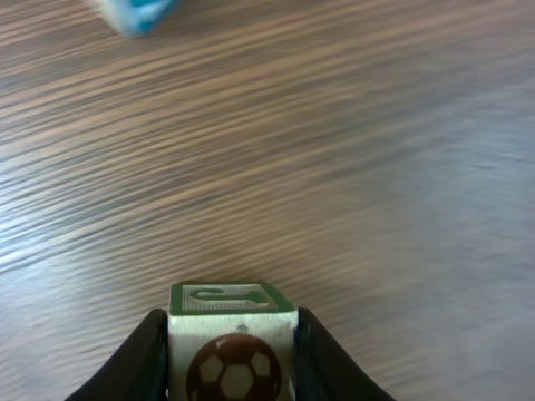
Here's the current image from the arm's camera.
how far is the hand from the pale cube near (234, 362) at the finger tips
approximately 0.019 metres
